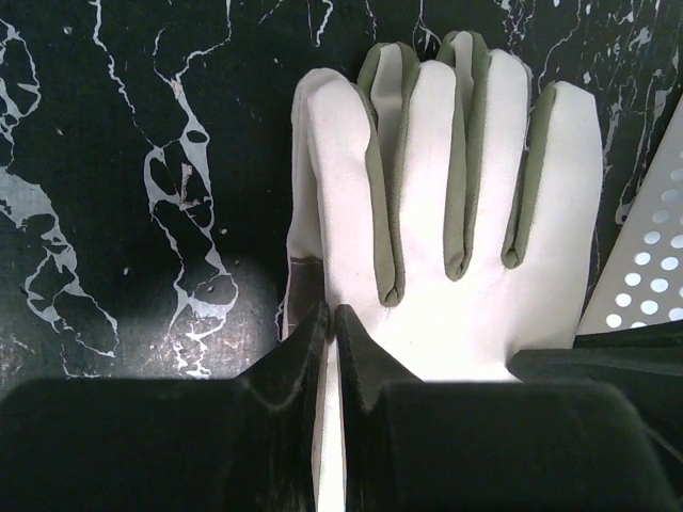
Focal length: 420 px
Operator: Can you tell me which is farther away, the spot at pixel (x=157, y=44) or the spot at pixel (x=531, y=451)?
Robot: the spot at pixel (x=157, y=44)
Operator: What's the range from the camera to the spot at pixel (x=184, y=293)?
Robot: approximately 16.9 cm
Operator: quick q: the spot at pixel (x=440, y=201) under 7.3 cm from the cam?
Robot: no
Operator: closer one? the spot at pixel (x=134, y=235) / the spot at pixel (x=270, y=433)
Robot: the spot at pixel (x=270, y=433)
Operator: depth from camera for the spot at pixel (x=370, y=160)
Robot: approximately 14.9 cm
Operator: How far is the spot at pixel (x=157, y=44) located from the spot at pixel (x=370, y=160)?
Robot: approximately 8.6 cm
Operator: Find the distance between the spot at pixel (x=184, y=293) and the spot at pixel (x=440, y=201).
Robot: approximately 10.9 cm
